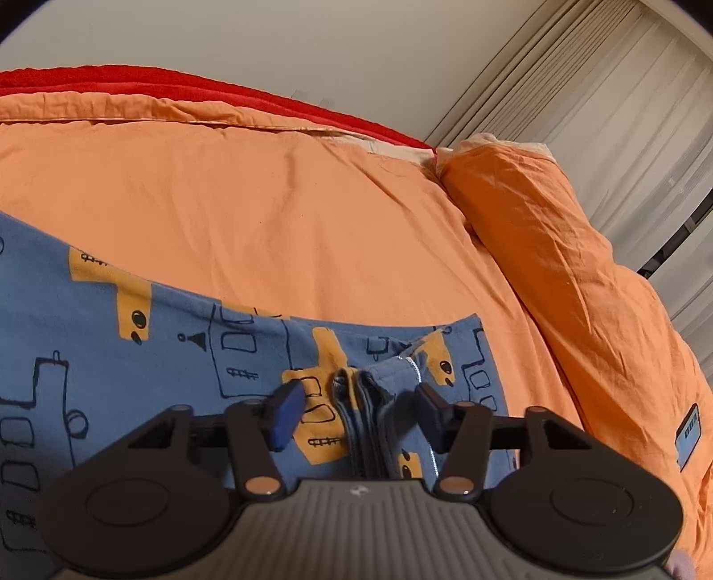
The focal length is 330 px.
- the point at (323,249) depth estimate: 237mm.
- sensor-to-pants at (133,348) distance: 111mm.
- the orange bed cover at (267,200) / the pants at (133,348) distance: 159mm.
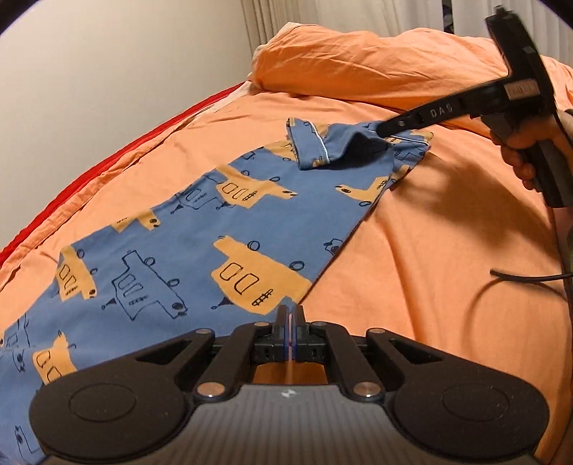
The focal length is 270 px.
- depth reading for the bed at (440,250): 186mm.
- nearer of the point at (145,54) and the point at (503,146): The point at (503,146).
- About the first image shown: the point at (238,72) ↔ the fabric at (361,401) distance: 1415mm.
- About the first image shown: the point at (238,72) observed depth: 1011mm.
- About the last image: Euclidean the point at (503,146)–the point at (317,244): 207mm.
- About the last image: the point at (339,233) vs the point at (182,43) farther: The point at (182,43).
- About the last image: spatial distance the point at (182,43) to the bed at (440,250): 1962mm.
